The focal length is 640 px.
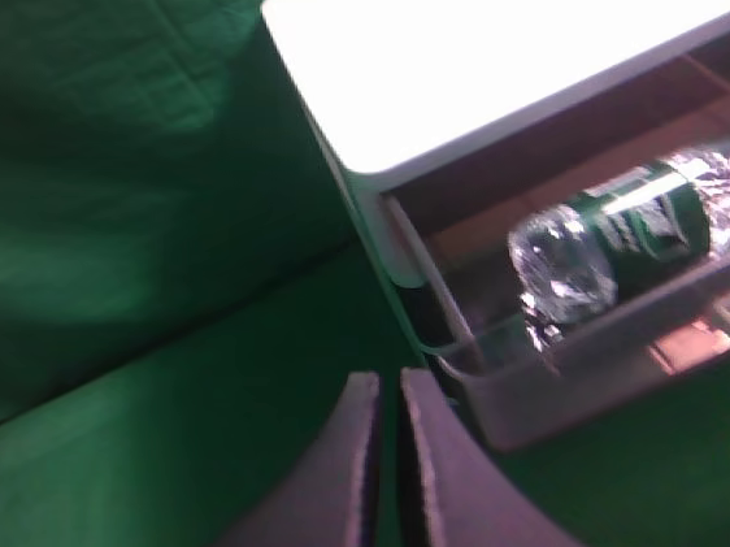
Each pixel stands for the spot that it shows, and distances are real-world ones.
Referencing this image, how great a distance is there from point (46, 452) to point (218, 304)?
8.63 inches

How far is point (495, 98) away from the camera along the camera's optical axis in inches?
13.80

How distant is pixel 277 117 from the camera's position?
1.860ft

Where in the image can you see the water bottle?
(638, 234)

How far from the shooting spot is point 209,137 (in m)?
0.555

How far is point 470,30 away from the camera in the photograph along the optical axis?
393 millimetres

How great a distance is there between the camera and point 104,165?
1.761ft

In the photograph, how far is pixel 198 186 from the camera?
58.7 centimetres

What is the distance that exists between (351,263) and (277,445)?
208 mm

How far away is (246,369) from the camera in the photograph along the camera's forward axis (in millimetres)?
652

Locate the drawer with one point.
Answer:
(615,338)

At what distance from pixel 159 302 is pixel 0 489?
23.4cm

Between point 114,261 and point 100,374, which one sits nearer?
point 114,261

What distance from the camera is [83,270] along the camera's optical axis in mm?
599

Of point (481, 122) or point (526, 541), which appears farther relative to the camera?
point (481, 122)

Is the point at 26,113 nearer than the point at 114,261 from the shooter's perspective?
Yes

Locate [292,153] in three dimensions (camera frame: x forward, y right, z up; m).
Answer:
(0.604, -0.068, 0.113)

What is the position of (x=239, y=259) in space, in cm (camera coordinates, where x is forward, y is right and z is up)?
(66.3, -13.0, 1.5)

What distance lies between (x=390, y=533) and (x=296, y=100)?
372 mm
